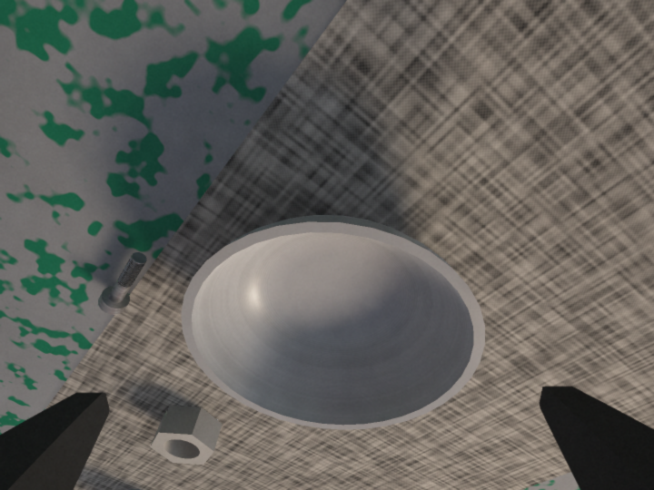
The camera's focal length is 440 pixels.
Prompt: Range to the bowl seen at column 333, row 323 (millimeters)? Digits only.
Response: 153

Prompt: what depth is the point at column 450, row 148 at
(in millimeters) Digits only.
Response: 115

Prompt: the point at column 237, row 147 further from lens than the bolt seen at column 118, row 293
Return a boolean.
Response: False

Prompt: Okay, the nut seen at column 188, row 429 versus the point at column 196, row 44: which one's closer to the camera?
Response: point at column 196, row 44

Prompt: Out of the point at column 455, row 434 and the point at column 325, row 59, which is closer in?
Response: point at column 325, row 59

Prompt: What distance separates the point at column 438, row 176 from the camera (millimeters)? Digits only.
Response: 120

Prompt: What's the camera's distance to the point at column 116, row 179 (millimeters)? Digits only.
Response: 130

